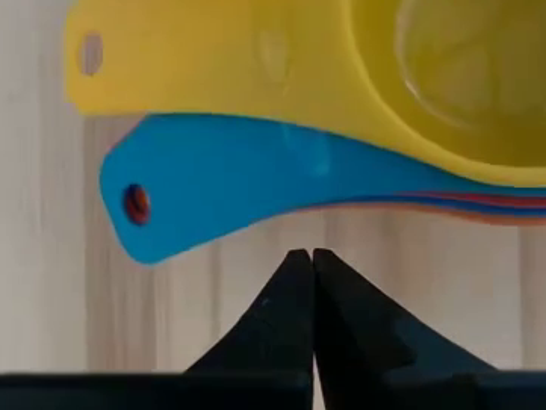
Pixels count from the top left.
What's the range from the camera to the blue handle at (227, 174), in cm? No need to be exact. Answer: 9
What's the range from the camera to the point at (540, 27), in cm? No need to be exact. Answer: 9
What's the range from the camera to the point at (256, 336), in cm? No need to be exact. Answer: 7
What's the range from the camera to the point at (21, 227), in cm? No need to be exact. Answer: 18
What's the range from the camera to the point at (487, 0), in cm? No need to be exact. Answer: 9
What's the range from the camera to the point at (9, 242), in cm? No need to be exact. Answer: 18
